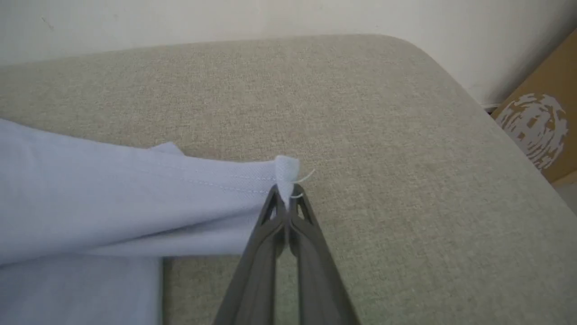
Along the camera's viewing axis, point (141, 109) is 18.8 cm out.
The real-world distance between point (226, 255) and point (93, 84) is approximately 22.0 cm.
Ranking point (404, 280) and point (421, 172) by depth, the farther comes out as point (421, 172).
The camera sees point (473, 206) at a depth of 15.5 cm.
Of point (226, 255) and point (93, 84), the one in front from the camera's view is point (226, 255).
